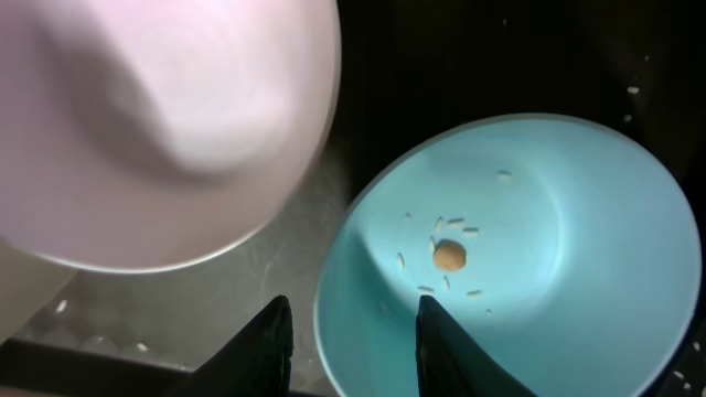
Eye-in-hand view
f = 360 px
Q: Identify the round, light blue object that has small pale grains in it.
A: It is a bowl.
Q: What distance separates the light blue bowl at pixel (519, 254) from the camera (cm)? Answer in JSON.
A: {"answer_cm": 15.2}
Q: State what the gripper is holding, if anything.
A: The gripper doesn't appear to be holding anything, as its jaws are open and the space between them looks empty.
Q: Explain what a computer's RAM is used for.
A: RAM temporarily stores the data and programs that a computer is actively using.
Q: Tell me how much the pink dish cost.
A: Can't tell from the photo.
